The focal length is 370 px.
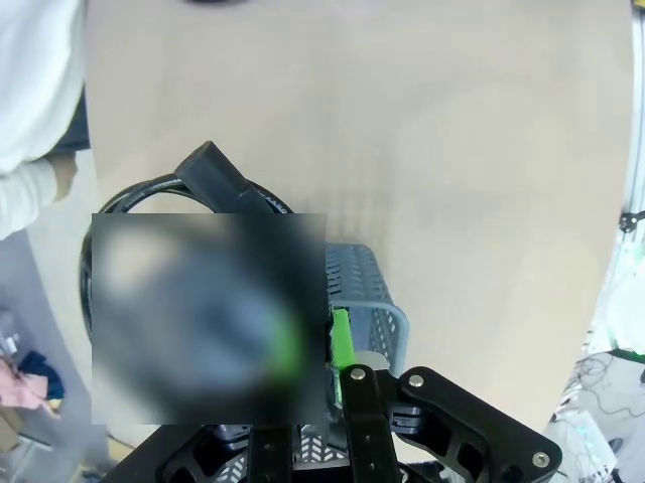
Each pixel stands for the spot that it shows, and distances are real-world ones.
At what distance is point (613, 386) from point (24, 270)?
328.8 centimetres

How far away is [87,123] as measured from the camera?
12.51 inches

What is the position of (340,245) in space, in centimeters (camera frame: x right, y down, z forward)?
(1.5, -0.2, 35.8)

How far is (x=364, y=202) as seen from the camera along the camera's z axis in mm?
344

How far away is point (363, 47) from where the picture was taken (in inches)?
11.30

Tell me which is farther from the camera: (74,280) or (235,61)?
(74,280)

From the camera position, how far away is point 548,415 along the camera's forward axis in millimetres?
464

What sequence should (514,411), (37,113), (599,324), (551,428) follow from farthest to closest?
1. (551,428)
2. (599,324)
3. (514,411)
4. (37,113)

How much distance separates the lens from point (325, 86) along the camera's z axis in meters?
0.30

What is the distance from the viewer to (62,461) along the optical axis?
7.397 ft

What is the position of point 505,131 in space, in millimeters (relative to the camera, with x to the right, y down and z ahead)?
(173, -111, 309)

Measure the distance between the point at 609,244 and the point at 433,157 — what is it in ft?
0.84

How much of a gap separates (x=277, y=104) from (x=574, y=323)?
44.1cm

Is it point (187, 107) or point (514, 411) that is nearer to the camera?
point (187, 107)

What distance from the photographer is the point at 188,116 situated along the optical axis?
0.32m

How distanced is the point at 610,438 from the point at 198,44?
2957mm

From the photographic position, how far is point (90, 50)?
0.936 feet
